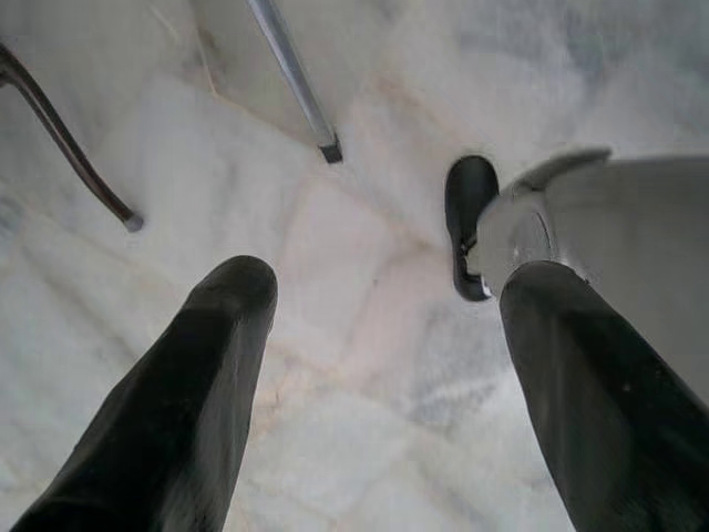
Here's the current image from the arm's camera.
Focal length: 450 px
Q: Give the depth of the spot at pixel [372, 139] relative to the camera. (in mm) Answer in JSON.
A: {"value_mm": 568}
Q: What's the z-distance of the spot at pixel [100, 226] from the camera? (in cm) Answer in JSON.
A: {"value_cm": 63.2}
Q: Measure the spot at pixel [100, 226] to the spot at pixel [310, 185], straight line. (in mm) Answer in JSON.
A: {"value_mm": 313}
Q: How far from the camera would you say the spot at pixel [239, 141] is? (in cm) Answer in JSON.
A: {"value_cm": 58.1}
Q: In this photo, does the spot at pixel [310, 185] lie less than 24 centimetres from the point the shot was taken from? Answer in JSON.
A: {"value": false}
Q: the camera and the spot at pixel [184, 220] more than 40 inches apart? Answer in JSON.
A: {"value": false}
